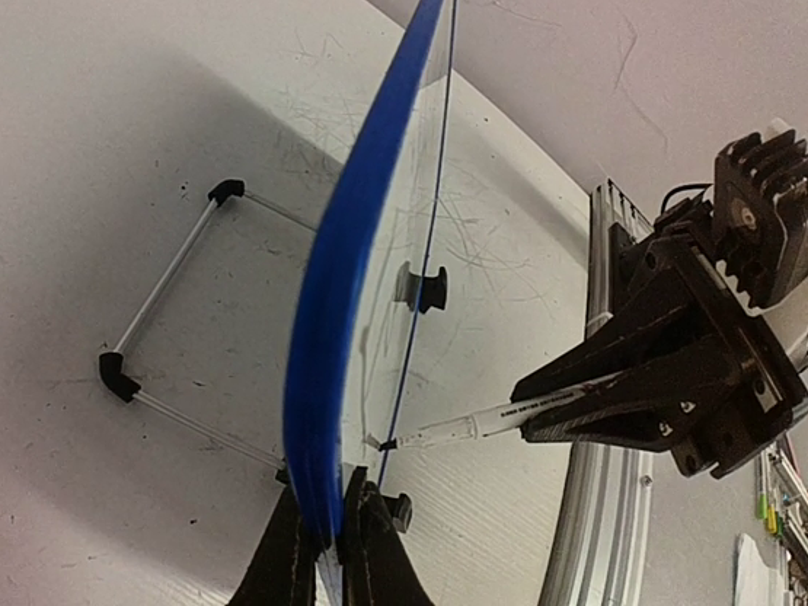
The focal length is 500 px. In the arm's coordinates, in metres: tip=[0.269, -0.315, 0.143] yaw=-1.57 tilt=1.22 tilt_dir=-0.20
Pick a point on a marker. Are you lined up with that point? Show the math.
Marker: pixel (497, 420)
Going straight down, the gripper lands at: (185, 546)
Error right in the image ≈ 0.080 m
Error up in the image ≈ 0.039 m
Image right, in the arm's axes = (cos(yaw), sin(yaw)) = (cos(-1.57), sin(-1.57)) = (0.001, -1.000)
Image up, in the arm's axes = (-sin(yaw), cos(yaw)) = (1.000, 0.001)
Move = error right * image right + error up * image up = 0.080 * (0.001, -1.000) + 0.039 * (1.000, 0.001) = (0.039, -0.080) m
Target = tip + move = (0.269, -0.315) + (0.039, -0.080) = (0.308, -0.395) m
Length of the move = sqrt(0.039^2 + (-0.080)^2) = 0.089 m
Lined up (within 0.02 m)? 0.089 >= 0.02, so no
